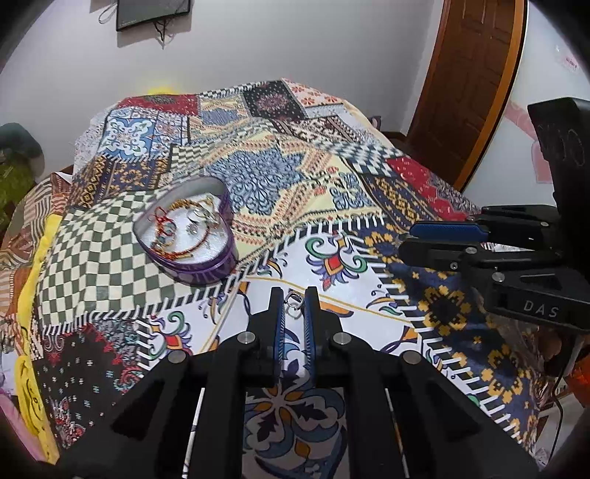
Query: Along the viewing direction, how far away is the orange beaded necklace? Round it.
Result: 18 centimetres
